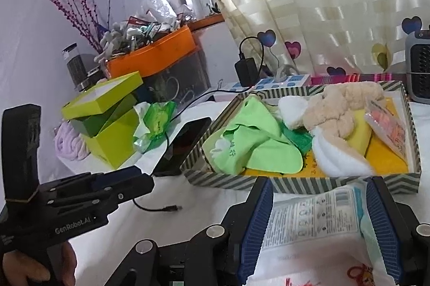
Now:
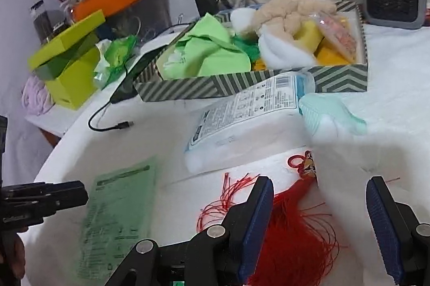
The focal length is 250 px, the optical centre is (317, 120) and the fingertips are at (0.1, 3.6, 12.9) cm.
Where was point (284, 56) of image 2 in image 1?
[340, 166]
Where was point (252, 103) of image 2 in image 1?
[313, 221]
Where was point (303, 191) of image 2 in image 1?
out of view
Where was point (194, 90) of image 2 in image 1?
[246, 185]
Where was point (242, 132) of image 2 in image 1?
[305, 251]
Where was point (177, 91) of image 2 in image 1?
[228, 183]
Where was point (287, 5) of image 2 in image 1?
[340, 105]
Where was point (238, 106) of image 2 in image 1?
[299, 221]
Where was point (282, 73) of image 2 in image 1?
[340, 186]
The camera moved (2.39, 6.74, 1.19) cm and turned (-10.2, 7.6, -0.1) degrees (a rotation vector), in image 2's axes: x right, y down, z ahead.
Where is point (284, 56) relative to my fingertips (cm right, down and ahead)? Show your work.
In image 1: (340, 166)
Lens distortion: small
Corrected for the turn = (340, 166) rotated by (10.2, -7.6, 0.1) degrees = (307, 121)
Parallax in y = 121 − 56 = 65 px
Pixels from centre = 121 − 120 = 1 px
Depth = (focal length × move down − pixels from centre × move ahead) / parallax = (250 × 6.74 − 1 × 1.19) / 65 = (1685 − 1.19) / 65 = 1683.81 / 65 = 25.9 cm
Right of the camera ≈ -3.5 cm
Down from the camera ≈ -6.8 cm
From the fingertips = (right, down, depth) − fingertips = (-3.5, -6.8, 25.9) − (0.1, 3.6, 12.9) = (-3.6, -10.4, 13.0) cm
Would the fingertips close on that exact spot? no
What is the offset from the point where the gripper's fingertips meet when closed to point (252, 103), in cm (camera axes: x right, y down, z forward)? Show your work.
In image 1: (313, 221)
Lens distortion: too large to triangulate
Depth ≈ 21.1 cm
Right of the camera = (x − centre x) × depth / focal length = (252 − 317) × 21.1 / 250 = -5.5 cm
Down from the camera = (y − centre y) × depth / focal length = (103 − 120) × 21.1 / 250 = -1.4 cm
From the fingertips = (right, down, depth) − fingertips = (-5.5, -1.4, 21.1) − (0.1, 3.6, 12.9) = (-5.6, -5.0, 8.2) cm
Would the fingertips close on that exact spot? no
